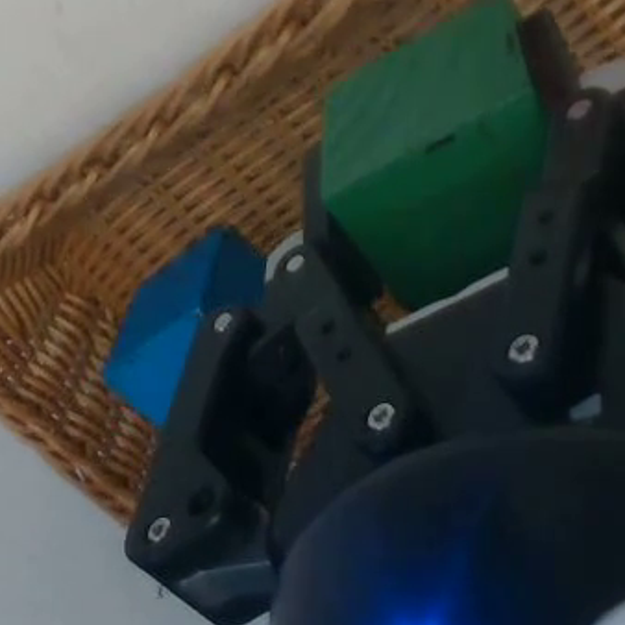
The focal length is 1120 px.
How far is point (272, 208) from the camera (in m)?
0.39
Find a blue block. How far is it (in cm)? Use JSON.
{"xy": [217, 276], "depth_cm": 37.0}
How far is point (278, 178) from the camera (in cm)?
38.6
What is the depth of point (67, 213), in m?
0.36
